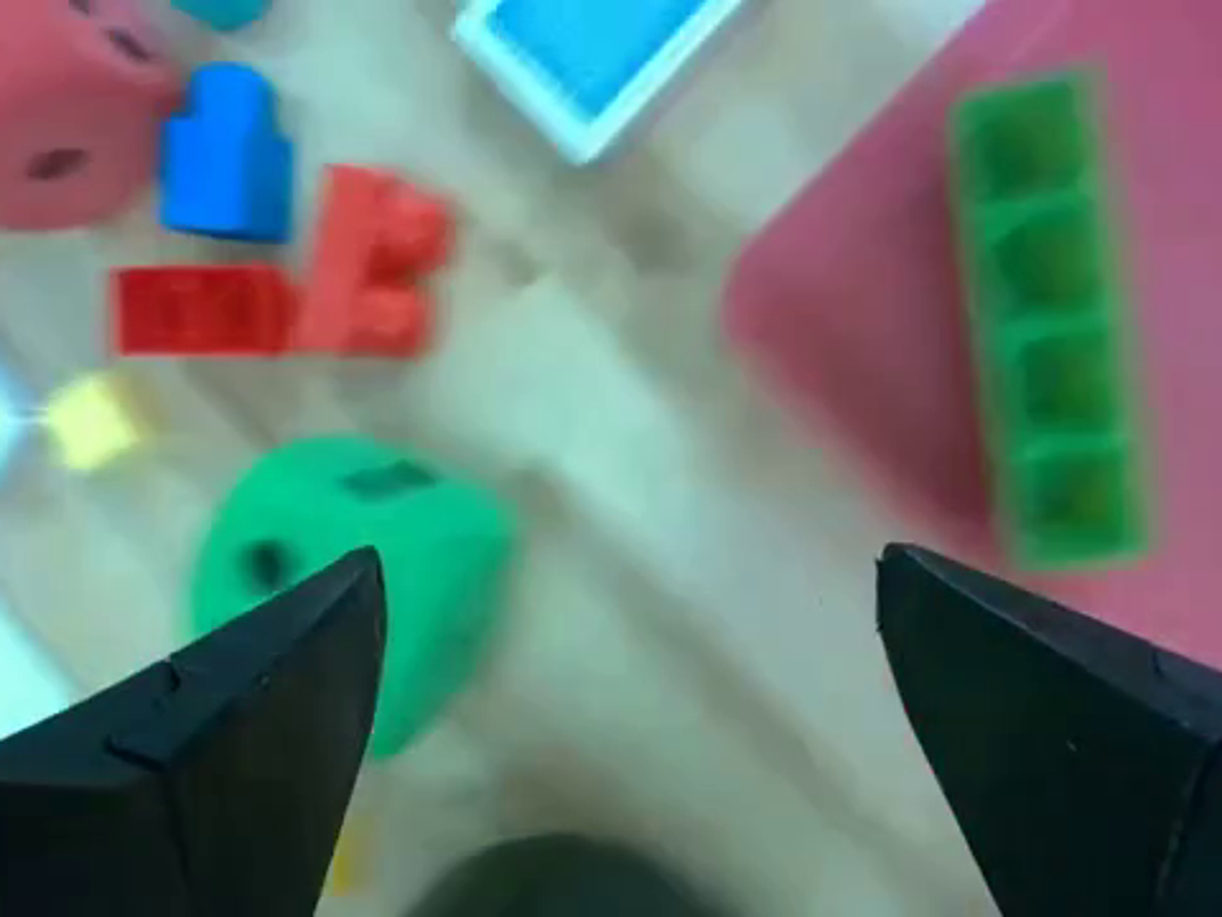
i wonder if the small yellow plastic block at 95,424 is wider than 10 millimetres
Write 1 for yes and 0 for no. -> 1
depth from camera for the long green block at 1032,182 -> 213 millimetres
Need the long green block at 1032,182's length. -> 122 millimetres
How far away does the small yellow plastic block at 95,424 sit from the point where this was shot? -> 323 millimetres
